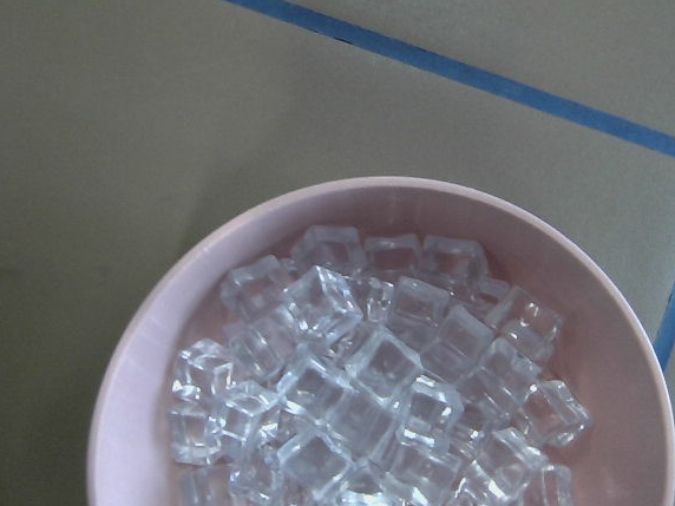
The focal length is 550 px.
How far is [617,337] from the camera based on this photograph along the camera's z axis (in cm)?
20.0

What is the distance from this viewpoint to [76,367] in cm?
27.6

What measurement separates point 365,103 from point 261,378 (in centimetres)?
15.0

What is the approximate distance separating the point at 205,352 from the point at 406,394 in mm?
87

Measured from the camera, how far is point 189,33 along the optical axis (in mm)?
278

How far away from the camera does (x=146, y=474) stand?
216 millimetres

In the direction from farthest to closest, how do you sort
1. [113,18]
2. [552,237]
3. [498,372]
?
[113,18], [498,372], [552,237]

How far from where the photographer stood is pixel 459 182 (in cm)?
28.6

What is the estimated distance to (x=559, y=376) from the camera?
0.229 metres

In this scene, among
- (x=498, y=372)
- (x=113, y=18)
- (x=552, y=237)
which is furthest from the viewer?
(x=113, y=18)

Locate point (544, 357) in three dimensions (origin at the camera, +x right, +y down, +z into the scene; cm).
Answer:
(8.6, 4.4, 22.8)

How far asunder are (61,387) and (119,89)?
15.5 centimetres

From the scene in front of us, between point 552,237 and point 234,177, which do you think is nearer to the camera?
point 552,237

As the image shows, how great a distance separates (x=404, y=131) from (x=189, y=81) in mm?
113

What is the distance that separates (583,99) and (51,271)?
0.952ft

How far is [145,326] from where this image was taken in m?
0.185

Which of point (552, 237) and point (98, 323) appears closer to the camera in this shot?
point (552, 237)

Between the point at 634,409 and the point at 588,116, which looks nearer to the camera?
the point at 634,409

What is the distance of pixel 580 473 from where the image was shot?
0.756 ft

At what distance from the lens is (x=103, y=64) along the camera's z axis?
0.276 metres

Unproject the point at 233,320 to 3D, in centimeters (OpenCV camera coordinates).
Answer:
(-4.5, 2.9, 23.3)

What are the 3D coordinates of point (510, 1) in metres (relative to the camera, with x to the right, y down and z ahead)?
(0.090, -0.132, 0.286)

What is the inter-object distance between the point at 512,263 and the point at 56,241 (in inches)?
8.72
